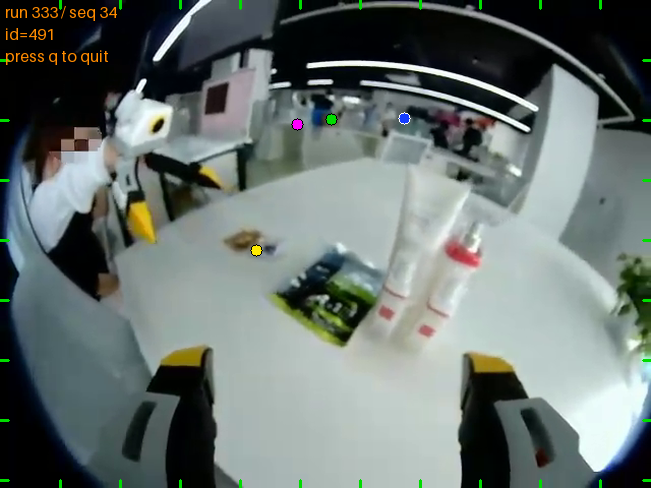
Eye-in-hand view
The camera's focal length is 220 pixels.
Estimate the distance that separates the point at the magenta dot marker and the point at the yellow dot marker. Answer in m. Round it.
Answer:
3.0m
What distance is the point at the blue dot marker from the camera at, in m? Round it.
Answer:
3.1m
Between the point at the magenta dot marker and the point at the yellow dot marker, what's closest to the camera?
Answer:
The point at the yellow dot marker
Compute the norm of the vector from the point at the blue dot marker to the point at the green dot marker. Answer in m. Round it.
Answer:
1.5m
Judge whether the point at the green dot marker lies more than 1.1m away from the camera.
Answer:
Yes
